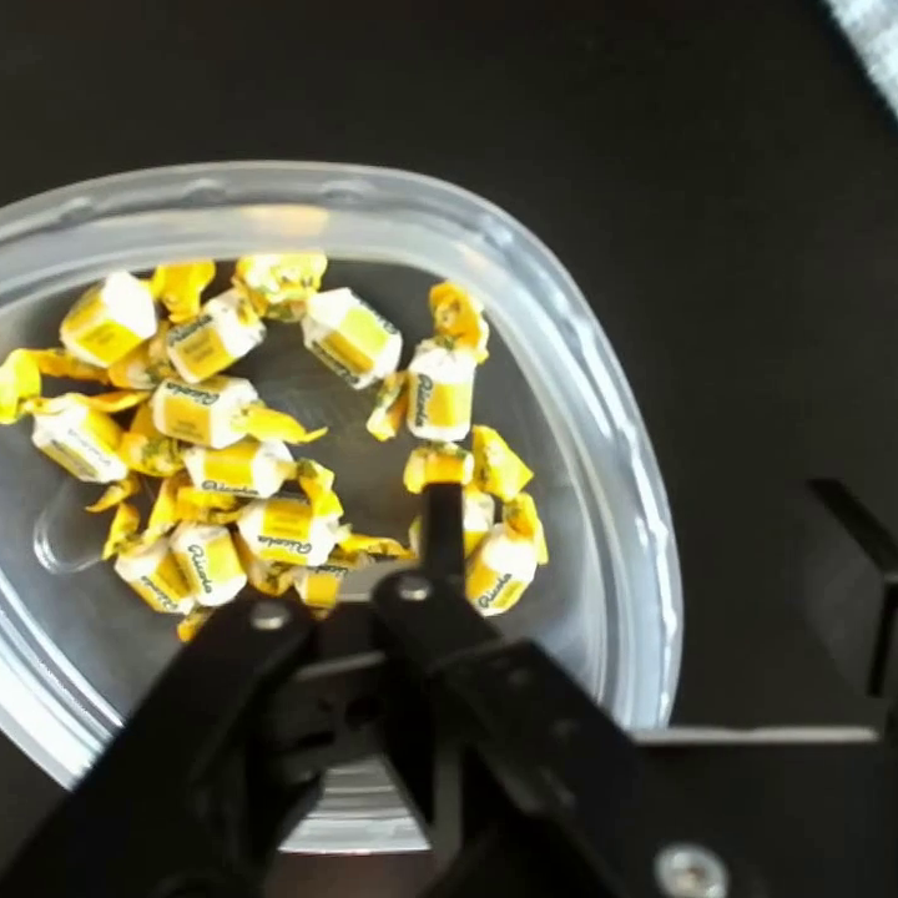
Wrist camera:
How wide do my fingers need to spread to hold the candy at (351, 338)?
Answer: 0.6 inches
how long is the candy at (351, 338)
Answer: 1.0 inches
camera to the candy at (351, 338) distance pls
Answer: 8.2 inches
